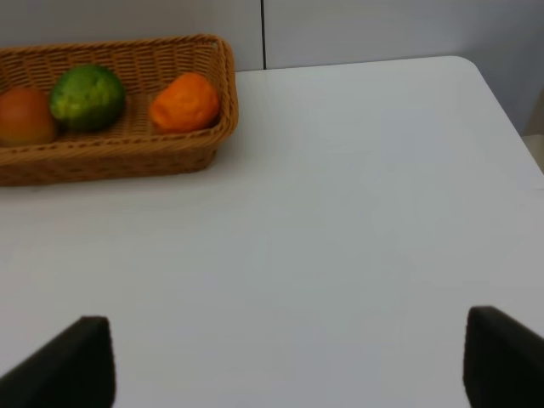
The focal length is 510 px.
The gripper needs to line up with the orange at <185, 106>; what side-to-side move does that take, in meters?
0.088 m left, more or less.
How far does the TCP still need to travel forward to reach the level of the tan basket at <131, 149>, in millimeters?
Something like 371 mm.
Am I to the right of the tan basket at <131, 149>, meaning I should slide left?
Yes.
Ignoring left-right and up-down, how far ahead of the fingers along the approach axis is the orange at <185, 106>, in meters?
Something like 0.415 m.
